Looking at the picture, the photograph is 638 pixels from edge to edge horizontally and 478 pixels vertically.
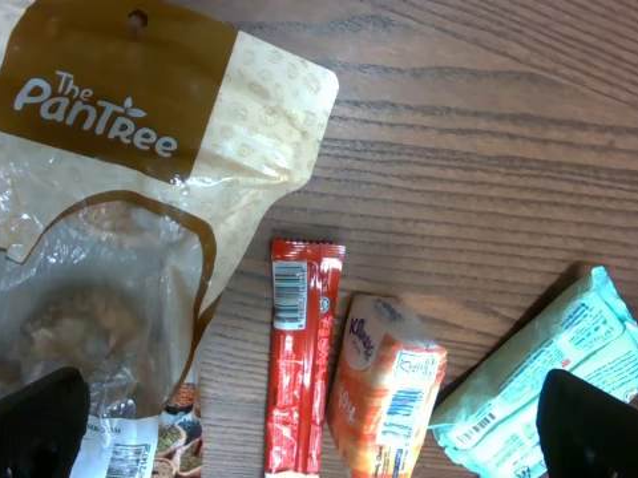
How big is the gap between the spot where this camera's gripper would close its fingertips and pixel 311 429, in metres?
0.138

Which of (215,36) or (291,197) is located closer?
(215,36)

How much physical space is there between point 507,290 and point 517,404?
0.061 meters

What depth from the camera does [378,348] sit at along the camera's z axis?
177 mm

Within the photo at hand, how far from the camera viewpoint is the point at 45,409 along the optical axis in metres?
0.074

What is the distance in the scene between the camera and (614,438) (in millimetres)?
70

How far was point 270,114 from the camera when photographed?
6.49 inches

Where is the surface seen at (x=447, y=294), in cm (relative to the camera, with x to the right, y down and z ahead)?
(6.8, 2.9, 23.0)

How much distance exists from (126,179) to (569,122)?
0.211m

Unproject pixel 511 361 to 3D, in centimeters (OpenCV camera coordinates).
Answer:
(10.3, 6.6, 23.4)

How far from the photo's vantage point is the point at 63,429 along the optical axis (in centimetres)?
7.7

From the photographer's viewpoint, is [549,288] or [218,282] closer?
[218,282]

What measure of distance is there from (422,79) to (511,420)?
185mm

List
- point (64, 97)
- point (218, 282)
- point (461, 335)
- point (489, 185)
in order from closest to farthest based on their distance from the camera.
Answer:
point (64, 97) → point (218, 282) → point (489, 185) → point (461, 335)

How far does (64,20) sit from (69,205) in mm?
64

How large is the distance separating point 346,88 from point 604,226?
6.60 inches

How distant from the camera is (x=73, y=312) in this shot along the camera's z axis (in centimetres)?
16.6

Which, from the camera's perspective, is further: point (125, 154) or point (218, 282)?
point (218, 282)

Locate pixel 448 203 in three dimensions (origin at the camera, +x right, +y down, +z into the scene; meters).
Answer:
(0.064, -0.017, 0.216)

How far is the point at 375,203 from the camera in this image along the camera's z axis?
0.678 ft

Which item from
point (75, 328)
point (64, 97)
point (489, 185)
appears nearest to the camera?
point (64, 97)

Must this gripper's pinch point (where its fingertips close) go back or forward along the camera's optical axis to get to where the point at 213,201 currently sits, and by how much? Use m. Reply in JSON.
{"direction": "forward", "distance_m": 0.065}

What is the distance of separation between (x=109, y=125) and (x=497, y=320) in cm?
21.4

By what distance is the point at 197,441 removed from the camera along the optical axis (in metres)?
0.191

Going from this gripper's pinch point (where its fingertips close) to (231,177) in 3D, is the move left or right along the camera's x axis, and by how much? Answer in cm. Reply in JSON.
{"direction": "left", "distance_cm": 2.9}

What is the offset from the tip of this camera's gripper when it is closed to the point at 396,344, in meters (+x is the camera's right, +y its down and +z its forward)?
(0.034, 0.008, 0.076)

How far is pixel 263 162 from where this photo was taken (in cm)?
16.4
